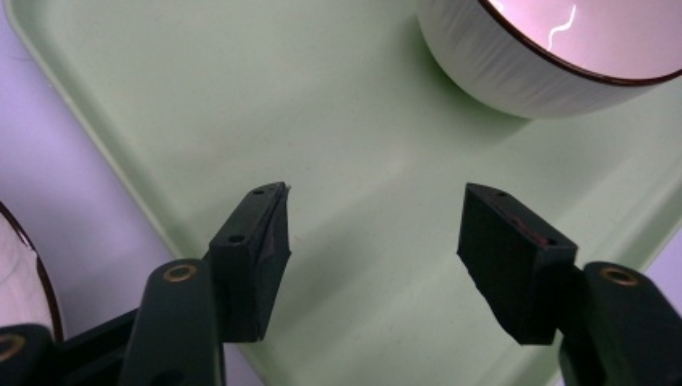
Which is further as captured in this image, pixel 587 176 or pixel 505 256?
pixel 587 176

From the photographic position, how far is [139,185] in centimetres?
18.3

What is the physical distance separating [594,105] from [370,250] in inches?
5.79

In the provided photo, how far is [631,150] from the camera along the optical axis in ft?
0.90

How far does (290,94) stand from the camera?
0.727 ft

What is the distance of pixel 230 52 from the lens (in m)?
0.22

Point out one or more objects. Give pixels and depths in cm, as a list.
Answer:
- bowl [538, 61]: 16.8 cm

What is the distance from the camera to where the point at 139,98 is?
0.648 ft

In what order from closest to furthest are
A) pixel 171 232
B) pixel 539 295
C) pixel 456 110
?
1. pixel 539 295
2. pixel 171 232
3. pixel 456 110

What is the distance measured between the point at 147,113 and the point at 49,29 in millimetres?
69

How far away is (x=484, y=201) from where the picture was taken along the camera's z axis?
94mm

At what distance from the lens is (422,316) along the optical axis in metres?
0.20

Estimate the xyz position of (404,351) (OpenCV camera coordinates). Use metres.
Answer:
(0.036, 0.089, 0.196)

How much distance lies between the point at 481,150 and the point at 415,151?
51mm

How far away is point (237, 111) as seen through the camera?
0.21m

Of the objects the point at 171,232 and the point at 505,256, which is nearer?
the point at 505,256

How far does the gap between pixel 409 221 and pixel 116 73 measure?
0.631ft

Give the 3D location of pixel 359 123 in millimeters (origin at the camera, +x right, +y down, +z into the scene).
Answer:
(12, -46, 229)
